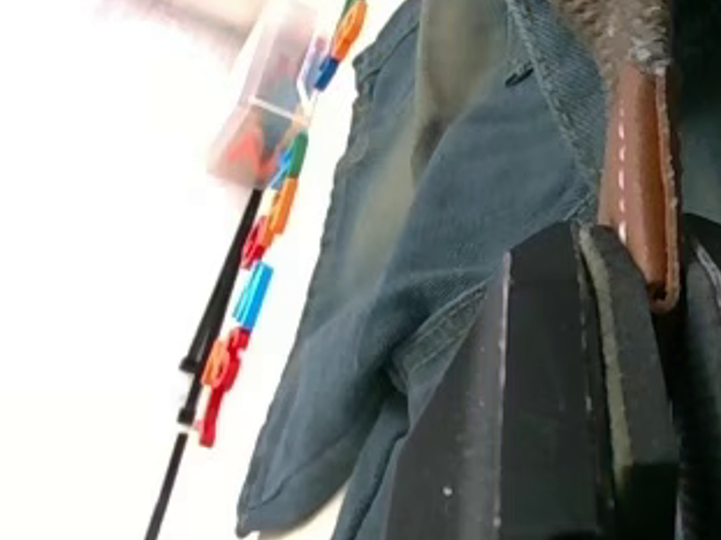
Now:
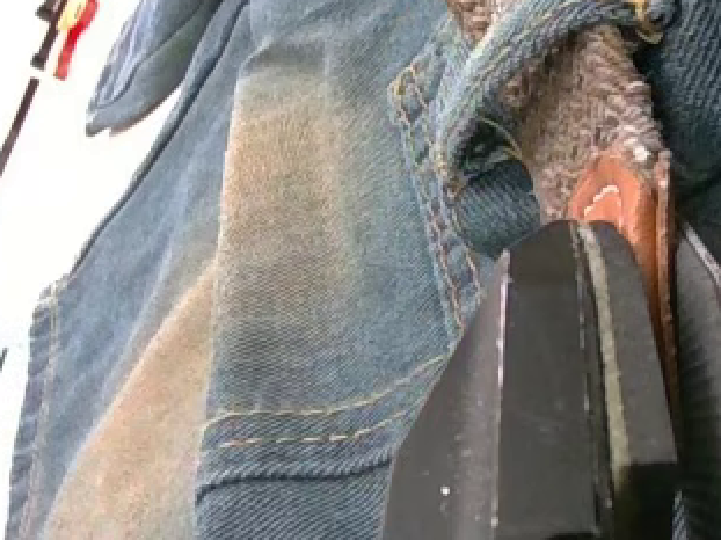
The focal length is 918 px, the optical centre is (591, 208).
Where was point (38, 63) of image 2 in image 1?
[184, 419]
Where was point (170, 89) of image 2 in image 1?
[323, 501]
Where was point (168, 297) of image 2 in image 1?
out of view
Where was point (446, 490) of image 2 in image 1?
on the gripper
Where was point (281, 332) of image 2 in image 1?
out of view
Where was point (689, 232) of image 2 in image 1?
on the gripper
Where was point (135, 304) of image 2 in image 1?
out of view
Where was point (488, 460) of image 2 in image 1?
on the gripper
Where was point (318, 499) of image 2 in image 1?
out of view
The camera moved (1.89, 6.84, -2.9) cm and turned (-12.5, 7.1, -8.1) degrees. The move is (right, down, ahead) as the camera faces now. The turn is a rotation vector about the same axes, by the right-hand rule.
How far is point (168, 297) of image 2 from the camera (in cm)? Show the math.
Same point in image 1: out of view, so can't triangulate
Estimated depth: about 27.5 cm
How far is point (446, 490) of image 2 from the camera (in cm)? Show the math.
Same point in image 1: it moves with the camera, so can't triangulate
Estimated depth: about 6.1 cm
